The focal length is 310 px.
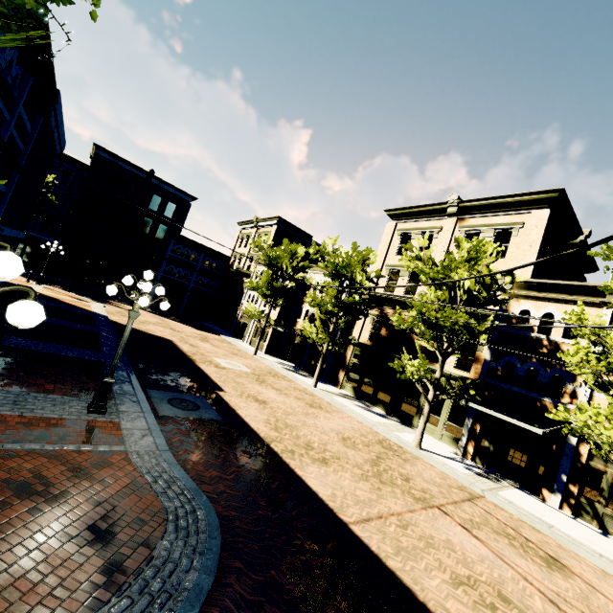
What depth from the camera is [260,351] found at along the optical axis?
29.8 meters

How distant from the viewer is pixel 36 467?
5094 millimetres

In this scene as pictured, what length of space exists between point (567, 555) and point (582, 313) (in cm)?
746

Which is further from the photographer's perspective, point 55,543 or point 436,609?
point 436,609

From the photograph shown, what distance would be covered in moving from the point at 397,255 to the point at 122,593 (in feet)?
77.1

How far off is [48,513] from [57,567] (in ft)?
2.85

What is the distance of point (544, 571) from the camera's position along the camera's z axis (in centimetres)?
766

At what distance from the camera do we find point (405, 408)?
19656mm

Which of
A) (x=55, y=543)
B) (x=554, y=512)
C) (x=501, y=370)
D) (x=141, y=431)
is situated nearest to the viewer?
(x=55, y=543)

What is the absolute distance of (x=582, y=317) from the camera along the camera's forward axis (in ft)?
34.8

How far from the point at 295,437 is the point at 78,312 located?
53.5ft

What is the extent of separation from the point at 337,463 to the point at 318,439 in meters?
1.71

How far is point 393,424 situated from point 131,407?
14.2 meters

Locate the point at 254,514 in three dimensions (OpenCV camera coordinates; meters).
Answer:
(-1.02, 4.08, 6.00)

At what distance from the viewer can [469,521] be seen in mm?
8984

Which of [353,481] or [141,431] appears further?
[353,481]

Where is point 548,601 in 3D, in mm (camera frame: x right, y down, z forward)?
(5123, 6259, 6492)

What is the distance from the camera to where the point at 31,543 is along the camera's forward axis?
12.7 ft

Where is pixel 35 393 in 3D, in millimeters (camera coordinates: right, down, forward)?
(-6573, 2106, 7445)

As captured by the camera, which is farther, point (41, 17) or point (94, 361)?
point (94, 361)

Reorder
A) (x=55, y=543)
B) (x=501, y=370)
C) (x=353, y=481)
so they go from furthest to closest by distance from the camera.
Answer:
(x=501, y=370), (x=353, y=481), (x=55, y=543)

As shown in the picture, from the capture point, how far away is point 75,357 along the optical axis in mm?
10875

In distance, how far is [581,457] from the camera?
12602 millimetres
